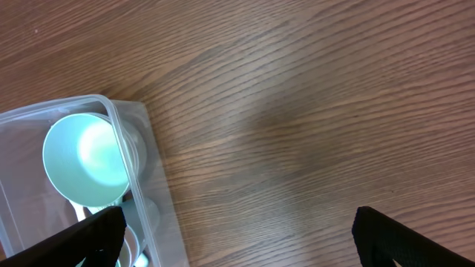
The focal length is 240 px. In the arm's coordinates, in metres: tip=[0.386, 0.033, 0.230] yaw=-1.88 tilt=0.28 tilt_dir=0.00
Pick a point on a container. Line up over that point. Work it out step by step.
Container: pixel (37, 212)
Spot straight below the gripper: (252, 130)
Error right in the picture ~ -0.303 m
Error up in the picture ~ -0.117 m
Picture right, in the arm's axes = (cos(yaw), sin(yaw)) = (cos(-1.88), sin(-1.88)) = (-0.304, -0.953)
Picture up, in the arm's axes = (-sin(yaw), cos(yaw)) = (0.953, -0.304)
Move = error right * picture right + error up * picture up = -0.303 * (-0.304, -0.953) + (-0.117) * (0.953, -0.304) = (-0.019, 0.324) m
New position = tip + move = (0.386, 0.033) + (-0.019, 0.324) = (0.367, 0.357) m
Length of the move = sqrt((-0.019)**2 + 0.324**2) = 0.325 m
Lined up before the move (within 0.02 m)? 0.325 >= 0.02, so no
